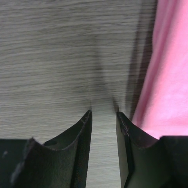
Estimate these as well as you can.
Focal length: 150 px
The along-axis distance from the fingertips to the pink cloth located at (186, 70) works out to 0.022 m.
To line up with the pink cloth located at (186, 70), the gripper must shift right.
